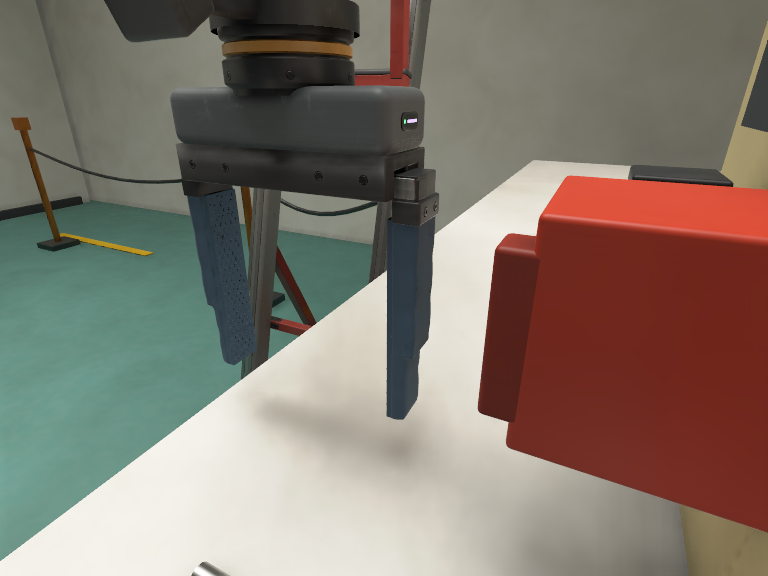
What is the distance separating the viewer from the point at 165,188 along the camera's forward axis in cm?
419.2

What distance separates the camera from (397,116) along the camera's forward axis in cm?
18.8

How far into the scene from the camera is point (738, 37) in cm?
205.2

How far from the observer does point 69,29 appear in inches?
157.04

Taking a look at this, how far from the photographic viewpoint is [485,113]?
2.668 metres

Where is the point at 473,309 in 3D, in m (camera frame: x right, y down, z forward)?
(0.098, 0.024, 0.476)

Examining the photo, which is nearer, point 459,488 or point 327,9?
point 327,9

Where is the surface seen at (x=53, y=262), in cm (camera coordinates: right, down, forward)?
(-228.8, -17.7, 301.4)

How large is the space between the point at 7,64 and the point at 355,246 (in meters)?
3.594

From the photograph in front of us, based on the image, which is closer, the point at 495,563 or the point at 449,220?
the point at 495,563

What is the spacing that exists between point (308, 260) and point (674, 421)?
118.86 inches

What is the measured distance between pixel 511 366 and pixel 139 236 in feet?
13.217

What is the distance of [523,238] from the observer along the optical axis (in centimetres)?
12.1

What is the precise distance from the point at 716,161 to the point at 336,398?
270.8 centimetres

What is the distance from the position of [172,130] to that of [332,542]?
4.372 metres

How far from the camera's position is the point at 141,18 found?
0.133m

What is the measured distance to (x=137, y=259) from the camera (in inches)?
120.95

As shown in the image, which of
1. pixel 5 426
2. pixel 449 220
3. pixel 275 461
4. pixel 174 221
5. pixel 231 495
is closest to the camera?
pixel 231 495

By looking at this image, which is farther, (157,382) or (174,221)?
(174,221)

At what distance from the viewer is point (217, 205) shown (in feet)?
0.873

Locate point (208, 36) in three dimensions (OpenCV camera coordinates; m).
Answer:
(-1.351, -1.937, 3.352)

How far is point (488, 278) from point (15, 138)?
514.7 cm

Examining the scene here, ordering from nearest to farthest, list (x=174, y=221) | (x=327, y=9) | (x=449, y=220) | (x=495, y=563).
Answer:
1. (x=327, y=9)
2. (x=495, y=563)
3. (x=449, y=220)
4. (x=174, y=221)
